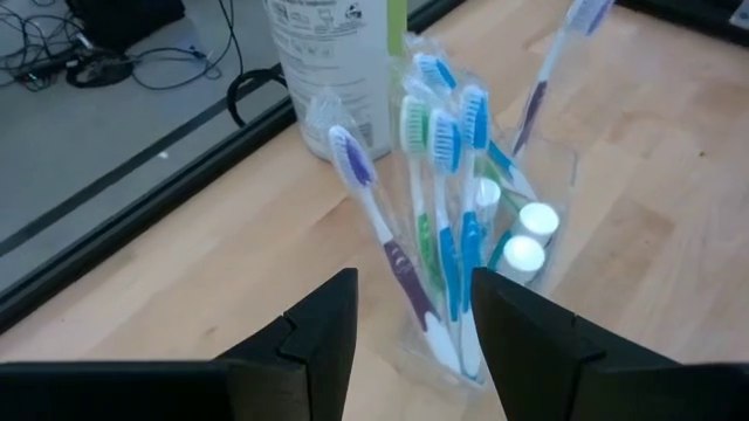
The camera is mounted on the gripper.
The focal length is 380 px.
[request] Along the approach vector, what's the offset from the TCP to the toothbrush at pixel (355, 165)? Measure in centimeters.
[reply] Approx. 7.0 cm.
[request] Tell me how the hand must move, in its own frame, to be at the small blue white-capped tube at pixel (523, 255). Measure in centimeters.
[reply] 7.0 cm right, then 3.7 cm down, then 9.2 cm forward.
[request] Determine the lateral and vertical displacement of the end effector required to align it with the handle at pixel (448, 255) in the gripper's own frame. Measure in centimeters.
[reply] 2.9 cm right, then 3.8 cm down.
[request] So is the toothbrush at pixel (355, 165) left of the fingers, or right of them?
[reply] Left.
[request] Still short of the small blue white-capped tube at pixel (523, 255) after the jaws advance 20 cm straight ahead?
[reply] No.
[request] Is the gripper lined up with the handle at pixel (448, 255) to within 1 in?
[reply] No.
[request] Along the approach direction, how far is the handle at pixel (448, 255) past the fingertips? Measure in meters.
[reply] Approx. 0.094 m.
